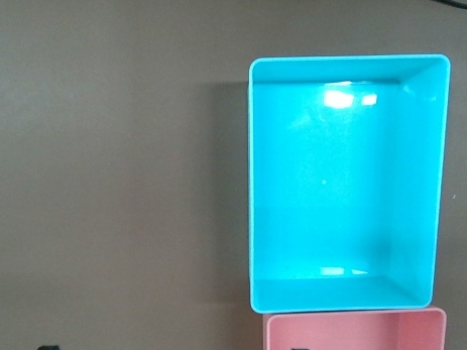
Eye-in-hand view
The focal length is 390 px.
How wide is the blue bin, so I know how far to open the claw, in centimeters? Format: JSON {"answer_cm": 24.8}
